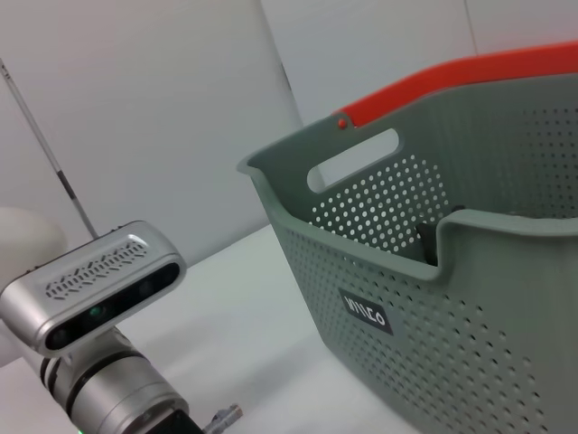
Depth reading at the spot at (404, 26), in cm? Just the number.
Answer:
61.7
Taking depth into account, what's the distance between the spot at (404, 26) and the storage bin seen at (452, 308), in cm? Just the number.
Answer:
43.3
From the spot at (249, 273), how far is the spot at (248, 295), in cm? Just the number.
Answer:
6.5
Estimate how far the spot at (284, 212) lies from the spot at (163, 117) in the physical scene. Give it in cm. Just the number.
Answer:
46.7
